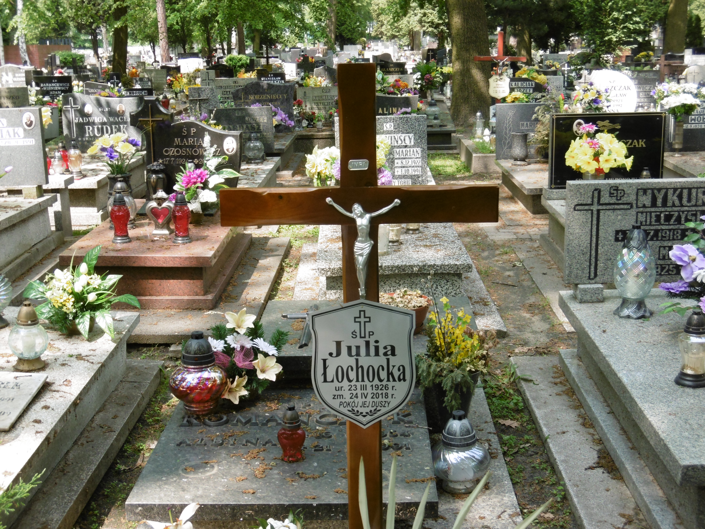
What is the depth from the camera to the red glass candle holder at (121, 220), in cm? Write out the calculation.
Opposite edges: (119, 192), (121, 243)
Physical span across the view ≈ 28.8 cm
Span in the image = √((121 − 119)² + (243 − 192)²) = 51 px
Focal length ≈ 1040 px
Distance from the camera = focal length × physical span ÷ span in the image = 1040 × 28.8 ÷ 51 = 587.3 cm
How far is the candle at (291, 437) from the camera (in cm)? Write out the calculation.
Opposite edges: (291, 405), (291, 462)
Physical span across the view ≈ 16.4 cm
Span in the image = 462 − 405 = 57 px
Distance from the camera = focal length × physical span ÷ span in the image = 1040 × 16.4 ÷ 57 = 299.2 cm
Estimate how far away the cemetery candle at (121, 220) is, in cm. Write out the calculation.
Opposite edges: (119, 192), (121, 243)
Physical span across the view ≈ 28.8 cm
Span in the image = √((121 − 119)² + (243 − 192)²) = 51 px
Distance from the camera = focal length × physical span ÷ span in the image = 1040 × 28.8 ÷ 51 = 587.3 cm
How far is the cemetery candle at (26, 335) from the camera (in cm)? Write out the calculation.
Opposite edges: (24, 301), (41, 368)
Physical span across the view ≈ 25.6 cm
Span in the image = √((41 − 24)² + (368 − 301)²) = 69 px
Distance from the camera = focal length × physical span ÷ span in the image = 1040 × 25.6 ÷ 69 = 385.9 cm
